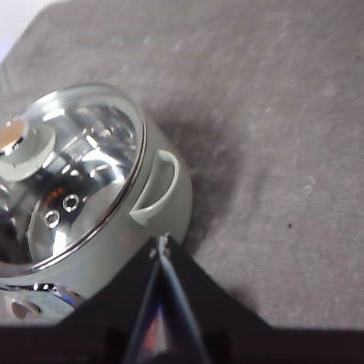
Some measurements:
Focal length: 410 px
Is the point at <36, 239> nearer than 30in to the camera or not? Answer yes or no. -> yes
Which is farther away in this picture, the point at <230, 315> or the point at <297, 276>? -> The point at <297, 276>.
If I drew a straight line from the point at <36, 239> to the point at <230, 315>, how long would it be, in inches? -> Estimated: 18.4in.
